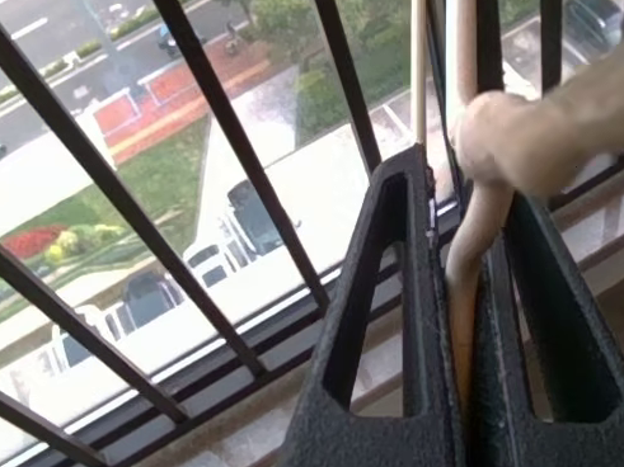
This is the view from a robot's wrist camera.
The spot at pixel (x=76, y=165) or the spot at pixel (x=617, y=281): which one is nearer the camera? spot at pixel (x=76, y=165)
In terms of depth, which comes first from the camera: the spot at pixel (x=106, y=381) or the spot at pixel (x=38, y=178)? spot at pixel (x=38, y=178)
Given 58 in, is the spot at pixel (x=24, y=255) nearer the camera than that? Yes
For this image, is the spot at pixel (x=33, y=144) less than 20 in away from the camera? No
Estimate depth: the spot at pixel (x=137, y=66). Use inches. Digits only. 27.7
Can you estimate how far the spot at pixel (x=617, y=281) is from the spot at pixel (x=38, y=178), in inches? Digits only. 34.6
